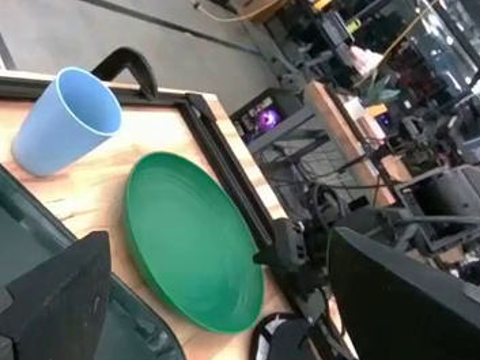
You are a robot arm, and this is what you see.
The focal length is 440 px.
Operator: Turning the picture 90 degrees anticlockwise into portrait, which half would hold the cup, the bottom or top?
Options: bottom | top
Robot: bottom
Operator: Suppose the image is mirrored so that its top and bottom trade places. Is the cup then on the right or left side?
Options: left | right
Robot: left
